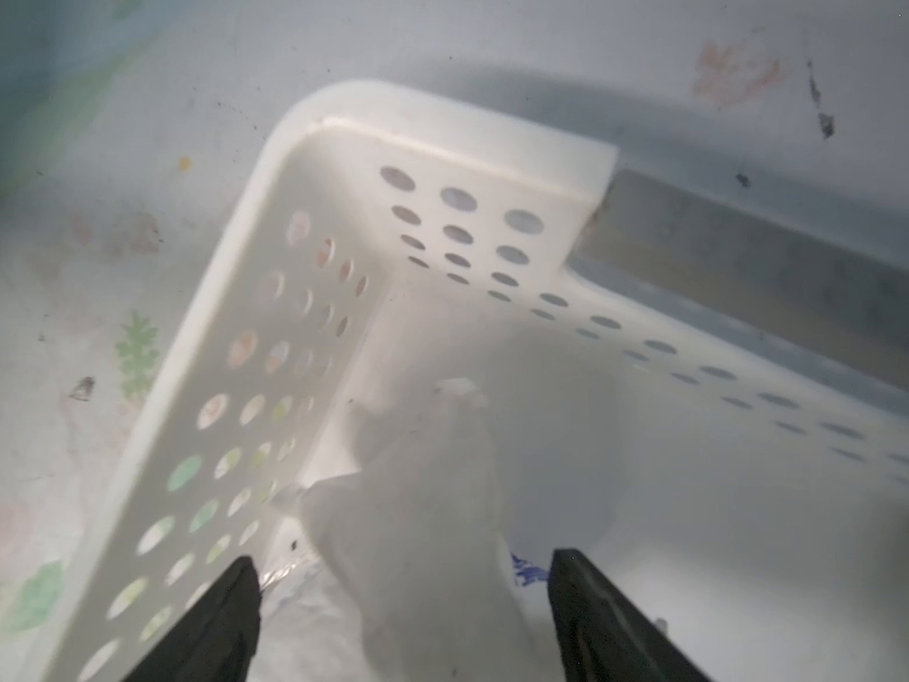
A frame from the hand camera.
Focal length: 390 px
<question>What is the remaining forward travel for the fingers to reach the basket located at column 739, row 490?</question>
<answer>1.4 inches</answer>
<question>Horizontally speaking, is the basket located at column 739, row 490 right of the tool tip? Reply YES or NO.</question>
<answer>YES</answer>
